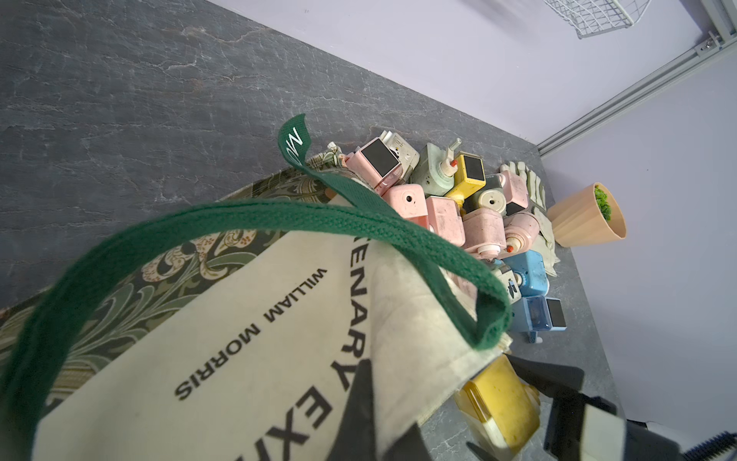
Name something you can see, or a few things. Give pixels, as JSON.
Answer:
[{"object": "yellow sharpener", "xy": [498, 403]}]

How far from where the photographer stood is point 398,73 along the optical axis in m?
0.549

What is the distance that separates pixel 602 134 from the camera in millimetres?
721

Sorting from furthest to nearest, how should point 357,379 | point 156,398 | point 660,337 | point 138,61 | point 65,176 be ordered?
point 660,337, point 138,61, point 65,176, point 156,398, point 357,379

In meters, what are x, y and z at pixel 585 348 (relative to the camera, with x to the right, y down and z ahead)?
(0.497, 0.264, 0.598)

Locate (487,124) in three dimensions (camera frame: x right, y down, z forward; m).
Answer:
(0.318, -0.263, 0.708)

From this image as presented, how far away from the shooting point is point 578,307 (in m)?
0.640

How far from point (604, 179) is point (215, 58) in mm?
931

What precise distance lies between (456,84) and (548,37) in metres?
0.187

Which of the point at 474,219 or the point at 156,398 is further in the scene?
the point at 474,219

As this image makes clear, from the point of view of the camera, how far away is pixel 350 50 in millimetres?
496

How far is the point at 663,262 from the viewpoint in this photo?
0.587 meters

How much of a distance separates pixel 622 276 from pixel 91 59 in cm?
104.7

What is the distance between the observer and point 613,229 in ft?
2.052

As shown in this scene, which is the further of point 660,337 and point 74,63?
point 660,337

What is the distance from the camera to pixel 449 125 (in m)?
0.613

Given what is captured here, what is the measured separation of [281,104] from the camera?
40.0 centimetres

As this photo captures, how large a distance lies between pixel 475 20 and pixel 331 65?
279mm
